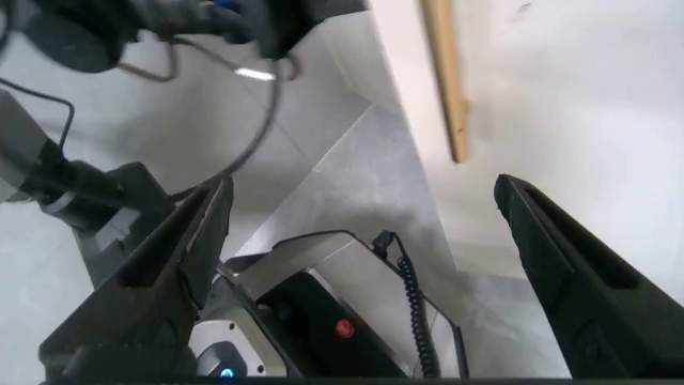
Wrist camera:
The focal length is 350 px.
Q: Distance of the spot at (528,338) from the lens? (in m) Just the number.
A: 0.661
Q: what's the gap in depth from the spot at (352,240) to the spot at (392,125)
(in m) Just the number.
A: 0.266
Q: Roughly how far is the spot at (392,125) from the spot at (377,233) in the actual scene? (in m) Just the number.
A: 0.302
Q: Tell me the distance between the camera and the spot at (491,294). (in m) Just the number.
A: 0.713
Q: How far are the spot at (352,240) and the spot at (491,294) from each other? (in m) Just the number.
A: 0.307
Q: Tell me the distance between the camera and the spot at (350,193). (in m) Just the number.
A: 0.922
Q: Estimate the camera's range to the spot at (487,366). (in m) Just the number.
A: 0.674
